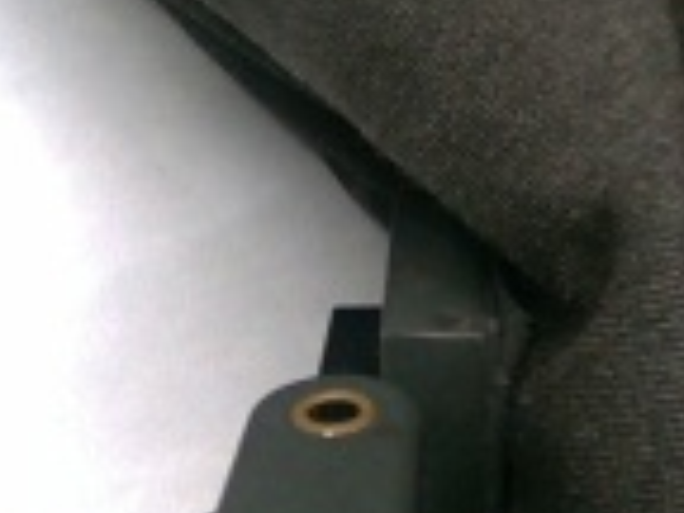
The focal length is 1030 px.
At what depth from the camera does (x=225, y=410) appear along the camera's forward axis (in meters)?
0.139

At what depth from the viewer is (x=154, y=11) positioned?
152mm

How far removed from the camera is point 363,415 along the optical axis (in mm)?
74

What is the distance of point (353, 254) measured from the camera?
0.480 ft
